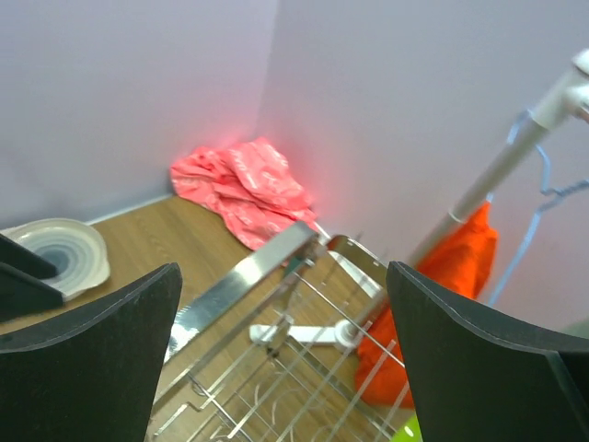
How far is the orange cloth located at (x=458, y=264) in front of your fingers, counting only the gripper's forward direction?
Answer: 16.1 centimetres
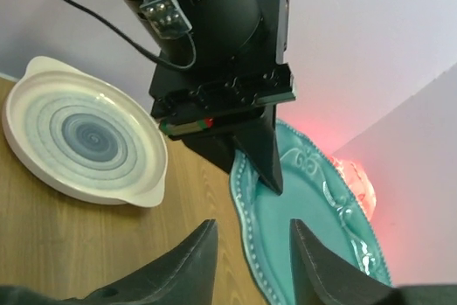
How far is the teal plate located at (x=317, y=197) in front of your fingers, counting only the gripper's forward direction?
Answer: 10.6 centimetres
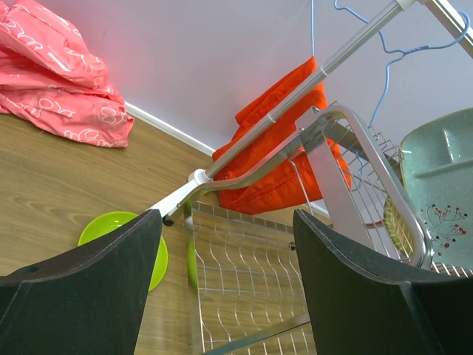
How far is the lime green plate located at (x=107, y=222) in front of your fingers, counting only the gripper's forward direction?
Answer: 18.5 centimetres
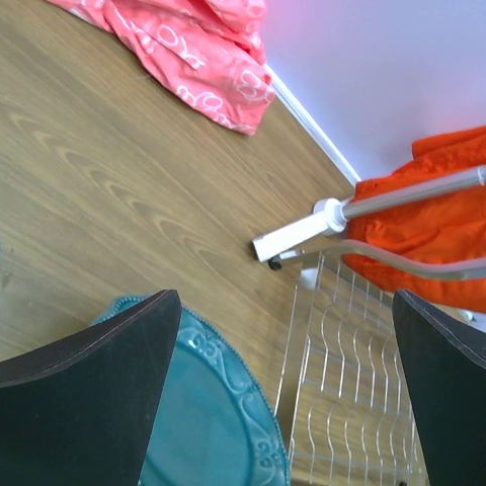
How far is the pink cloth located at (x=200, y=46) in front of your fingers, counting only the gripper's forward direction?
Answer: 39.1 centimetres
